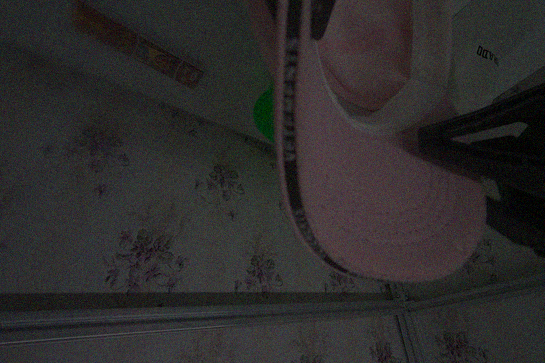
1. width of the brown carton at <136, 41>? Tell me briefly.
Around 2.0 inches, I'd say.
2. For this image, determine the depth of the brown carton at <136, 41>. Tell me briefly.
Looks like 15.7 inches.
